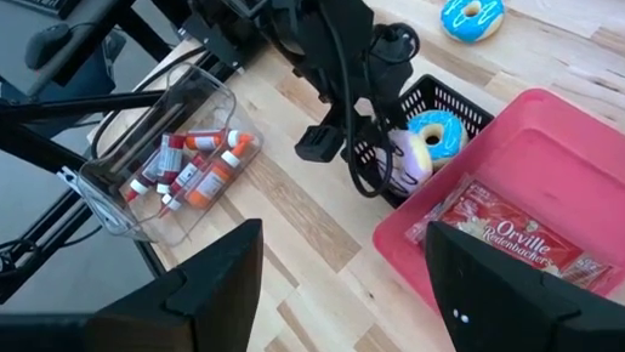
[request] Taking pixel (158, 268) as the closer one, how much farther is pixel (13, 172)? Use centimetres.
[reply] The gap is 178.1 centimetres.
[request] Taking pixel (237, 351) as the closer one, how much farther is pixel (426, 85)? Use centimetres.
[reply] The gap is 43.1 centimetres.
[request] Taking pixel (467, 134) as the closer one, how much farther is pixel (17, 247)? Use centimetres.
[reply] The gap is 21.5 centimetres.
